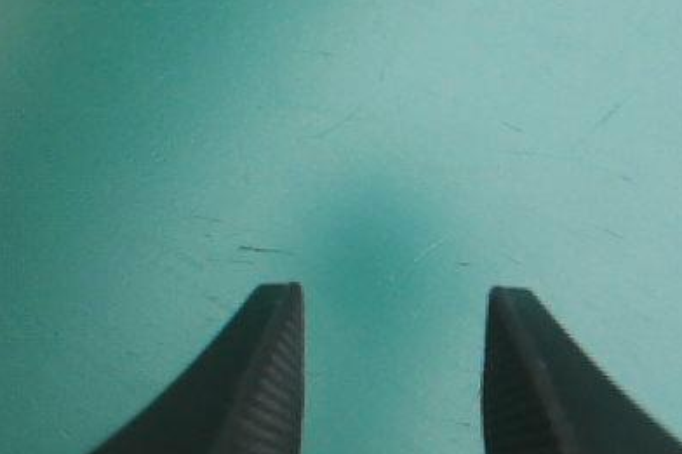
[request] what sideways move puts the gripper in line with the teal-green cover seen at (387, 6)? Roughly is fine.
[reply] 1 mm left
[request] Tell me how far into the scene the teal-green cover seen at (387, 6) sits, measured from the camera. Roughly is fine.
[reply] 337 mm
